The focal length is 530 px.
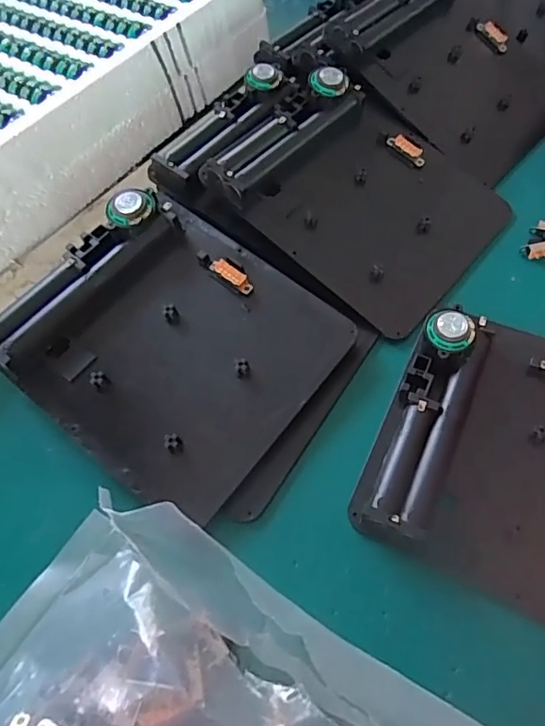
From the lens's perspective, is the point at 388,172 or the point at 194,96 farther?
the point at 194,96

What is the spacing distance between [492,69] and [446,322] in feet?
0.673

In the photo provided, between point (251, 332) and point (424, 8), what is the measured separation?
23.4 centimetres

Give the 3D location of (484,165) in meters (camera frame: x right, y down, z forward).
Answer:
(0.122, -0.114, 0.286)

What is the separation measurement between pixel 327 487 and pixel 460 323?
88mm

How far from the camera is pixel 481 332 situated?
0.225 meters

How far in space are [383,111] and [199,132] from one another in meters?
0.104

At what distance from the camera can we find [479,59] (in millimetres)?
312

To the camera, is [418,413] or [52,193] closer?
[418,413]

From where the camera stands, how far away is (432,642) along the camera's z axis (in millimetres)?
187

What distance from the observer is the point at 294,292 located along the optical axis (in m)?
0.247

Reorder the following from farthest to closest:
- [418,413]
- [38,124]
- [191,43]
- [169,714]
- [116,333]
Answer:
[191,43], [38,124], [116,333], [418,413], [169,714]

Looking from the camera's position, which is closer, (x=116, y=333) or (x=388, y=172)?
(x=116, y=333)

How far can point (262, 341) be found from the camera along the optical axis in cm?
24.2

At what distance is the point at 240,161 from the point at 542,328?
166 millimetres

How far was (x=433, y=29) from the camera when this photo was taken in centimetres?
30.8

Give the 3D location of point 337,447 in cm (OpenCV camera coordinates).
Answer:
(2.8, 3.5, 22.8)

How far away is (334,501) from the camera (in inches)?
8.61

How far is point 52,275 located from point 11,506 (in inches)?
3.77

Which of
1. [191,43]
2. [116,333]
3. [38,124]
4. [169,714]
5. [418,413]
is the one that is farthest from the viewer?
[191,43]

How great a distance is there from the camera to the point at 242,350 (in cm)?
24.1

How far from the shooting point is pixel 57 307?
0.242m

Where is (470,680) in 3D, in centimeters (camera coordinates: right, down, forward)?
(6.5, 10.1, 17.8)
